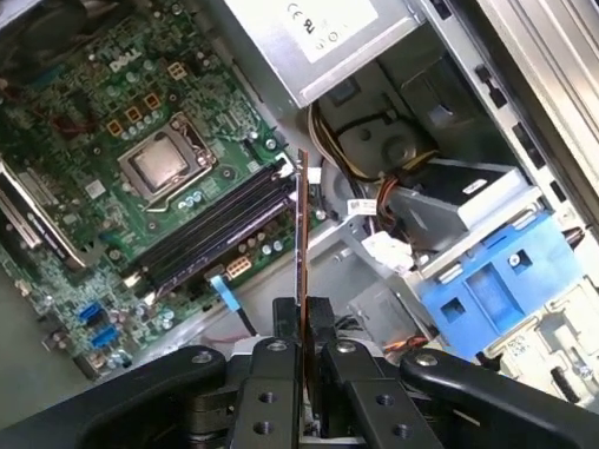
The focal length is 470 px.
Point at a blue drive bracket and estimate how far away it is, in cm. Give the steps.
Position in the image: (520, 268)
Endpoints: (438, 327), (563, 238)
Span in the image = sqrt((563 - 438)^2 + (327 - 238)^2) = 153 px
Physical span ≈ 8.1 cm
Depth = focal length * physical span / span in the image = 470 * 8.1 / 153 = 24.9 cm
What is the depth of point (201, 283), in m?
0.386
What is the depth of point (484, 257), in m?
0.245
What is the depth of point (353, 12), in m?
0.239
